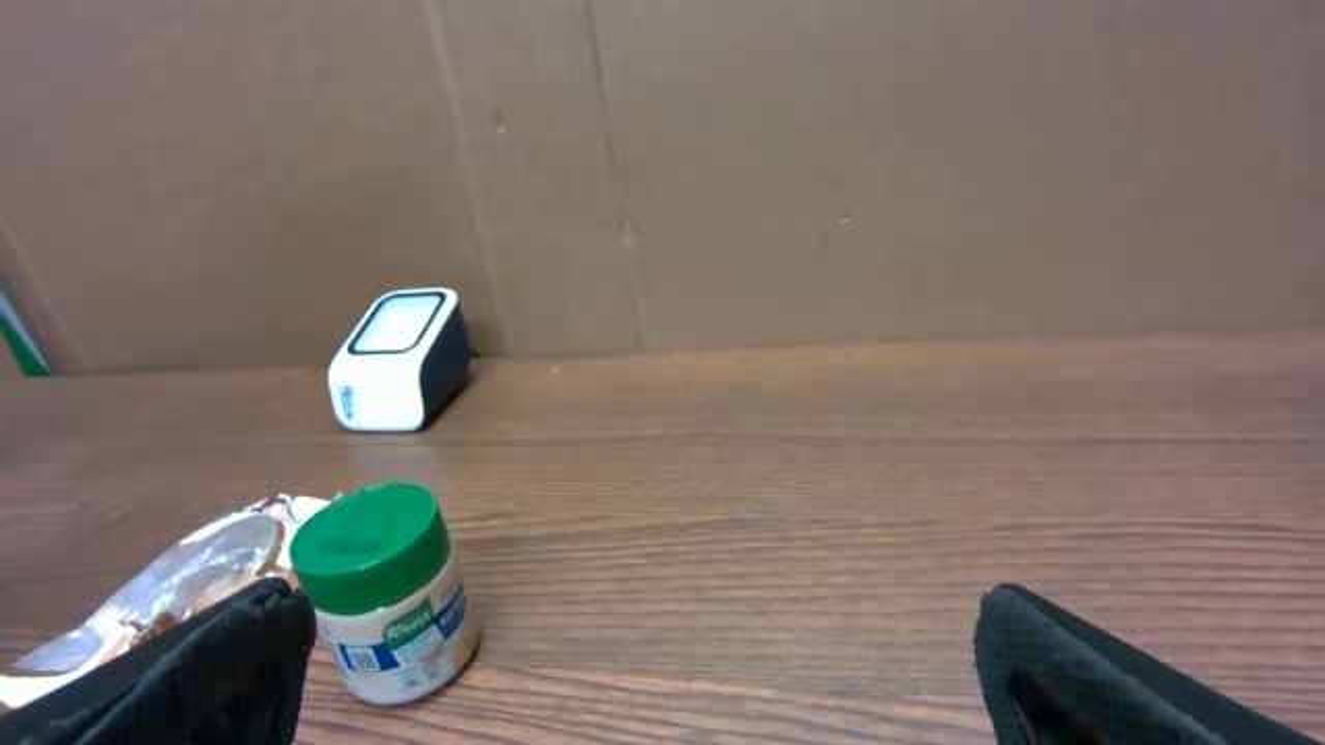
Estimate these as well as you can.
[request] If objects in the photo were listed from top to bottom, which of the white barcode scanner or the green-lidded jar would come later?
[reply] The green-lidded jar
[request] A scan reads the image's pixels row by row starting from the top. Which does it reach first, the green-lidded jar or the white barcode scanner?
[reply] The white barcode scanner
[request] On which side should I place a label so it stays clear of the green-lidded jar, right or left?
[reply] Right
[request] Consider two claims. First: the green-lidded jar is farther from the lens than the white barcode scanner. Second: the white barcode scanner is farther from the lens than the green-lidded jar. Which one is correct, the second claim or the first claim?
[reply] The second claim
